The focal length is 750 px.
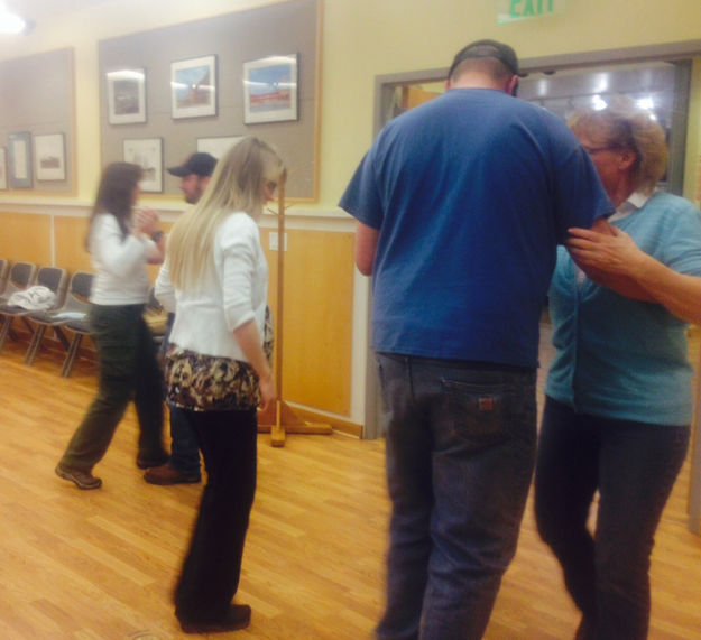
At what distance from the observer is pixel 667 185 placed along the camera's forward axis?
193 inches

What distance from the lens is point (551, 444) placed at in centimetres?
178

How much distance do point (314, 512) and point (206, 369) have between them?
4.56 ft

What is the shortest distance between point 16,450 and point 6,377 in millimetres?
1874

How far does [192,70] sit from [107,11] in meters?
1.18

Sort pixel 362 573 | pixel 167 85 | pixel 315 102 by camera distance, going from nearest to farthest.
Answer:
pixel 362 573 → pixel 315 102 → pixel 167 85

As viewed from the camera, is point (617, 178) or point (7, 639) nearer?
point (617, 178)

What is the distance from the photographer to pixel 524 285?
139cm

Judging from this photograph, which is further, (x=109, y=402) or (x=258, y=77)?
(x=258, y=77)

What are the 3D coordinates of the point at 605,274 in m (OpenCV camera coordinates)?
(0.49, -0.09, 1.43)

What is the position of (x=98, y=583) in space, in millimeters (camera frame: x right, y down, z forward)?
(-854, 892, 2521)

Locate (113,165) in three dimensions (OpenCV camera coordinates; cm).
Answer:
(-103, -67, 324)

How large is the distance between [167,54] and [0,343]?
290cm

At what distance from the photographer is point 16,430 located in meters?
4.26

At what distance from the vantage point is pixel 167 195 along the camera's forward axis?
5367 mm

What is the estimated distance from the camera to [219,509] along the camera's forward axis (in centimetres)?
210

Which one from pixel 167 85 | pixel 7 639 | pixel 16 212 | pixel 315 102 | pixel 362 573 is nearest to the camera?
pixel 7 639

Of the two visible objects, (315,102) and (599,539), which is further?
(315,102)

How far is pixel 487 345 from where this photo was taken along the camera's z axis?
1365 millimetres

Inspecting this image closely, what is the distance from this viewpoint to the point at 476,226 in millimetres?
1359

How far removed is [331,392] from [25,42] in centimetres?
439

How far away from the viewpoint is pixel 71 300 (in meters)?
6.05

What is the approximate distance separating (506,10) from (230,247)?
230 cm
